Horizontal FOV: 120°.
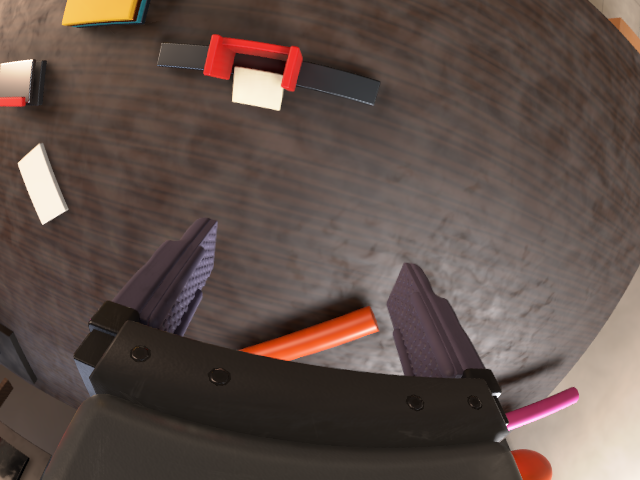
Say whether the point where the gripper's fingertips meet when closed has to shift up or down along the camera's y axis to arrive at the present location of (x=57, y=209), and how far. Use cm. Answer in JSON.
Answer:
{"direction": "up", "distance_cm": 6.2}

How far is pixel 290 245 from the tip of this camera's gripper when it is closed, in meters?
0.25

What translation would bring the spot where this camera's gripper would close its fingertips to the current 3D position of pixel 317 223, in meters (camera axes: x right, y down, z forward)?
(0.003, -0.034, 0.235)

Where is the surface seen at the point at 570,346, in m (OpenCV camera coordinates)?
(0.604, 0.257, 0.528)

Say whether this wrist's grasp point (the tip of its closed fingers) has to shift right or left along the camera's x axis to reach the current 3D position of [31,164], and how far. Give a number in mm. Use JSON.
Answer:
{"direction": "left", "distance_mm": 459}

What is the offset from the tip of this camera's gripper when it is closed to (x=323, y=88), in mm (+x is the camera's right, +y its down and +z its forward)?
(10, -177, 149)

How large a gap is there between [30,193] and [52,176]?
0.242 ft

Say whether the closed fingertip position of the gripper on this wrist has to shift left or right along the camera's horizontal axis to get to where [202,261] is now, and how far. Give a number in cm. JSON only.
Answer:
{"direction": "left", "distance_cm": 4.5}

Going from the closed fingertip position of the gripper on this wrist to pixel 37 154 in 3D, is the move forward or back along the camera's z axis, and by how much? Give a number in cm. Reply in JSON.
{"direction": "forward", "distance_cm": 16.5}

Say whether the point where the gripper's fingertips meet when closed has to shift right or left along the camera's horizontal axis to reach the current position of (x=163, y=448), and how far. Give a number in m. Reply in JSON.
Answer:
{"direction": "left", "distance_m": 0.019}

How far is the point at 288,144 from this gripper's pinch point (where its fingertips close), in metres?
0.23

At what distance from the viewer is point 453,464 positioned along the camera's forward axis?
0.147 ft

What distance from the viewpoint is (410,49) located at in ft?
0.97

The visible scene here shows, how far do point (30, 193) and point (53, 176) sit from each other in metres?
0.07

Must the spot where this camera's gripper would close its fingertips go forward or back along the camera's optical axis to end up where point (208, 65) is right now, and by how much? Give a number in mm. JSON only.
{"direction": "forward", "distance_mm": 78}

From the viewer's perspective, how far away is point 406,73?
307mm

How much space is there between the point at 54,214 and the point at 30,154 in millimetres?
110

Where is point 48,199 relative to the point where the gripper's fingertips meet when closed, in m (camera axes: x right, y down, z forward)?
(-0.431, -0.078, 0.198)

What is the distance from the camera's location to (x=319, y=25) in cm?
28.3

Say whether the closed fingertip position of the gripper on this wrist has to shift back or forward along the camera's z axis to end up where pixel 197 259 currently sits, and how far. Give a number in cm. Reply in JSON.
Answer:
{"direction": "back", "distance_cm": 4.3}
